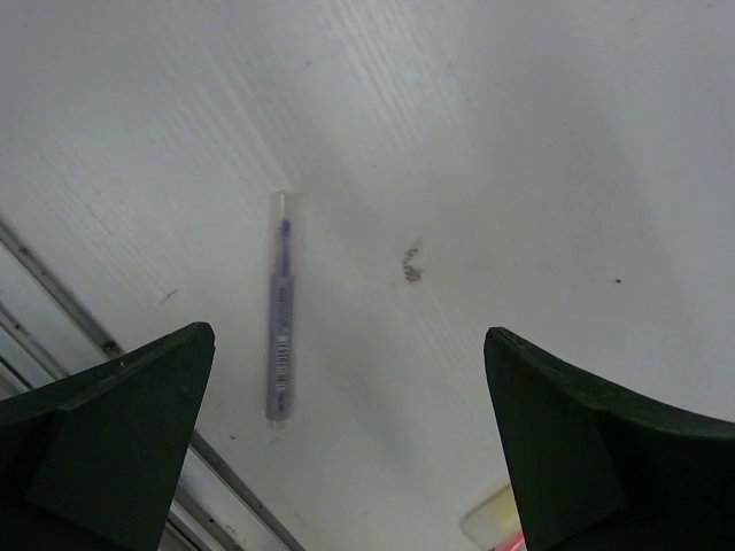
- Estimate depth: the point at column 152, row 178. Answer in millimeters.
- 199 mm
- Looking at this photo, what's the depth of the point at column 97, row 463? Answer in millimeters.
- 86 mm
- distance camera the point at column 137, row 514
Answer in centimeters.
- 10.1 cm
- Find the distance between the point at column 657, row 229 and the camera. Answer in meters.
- 0.246 m
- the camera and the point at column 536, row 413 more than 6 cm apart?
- yes
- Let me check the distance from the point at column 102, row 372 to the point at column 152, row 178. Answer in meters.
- 0.126 m
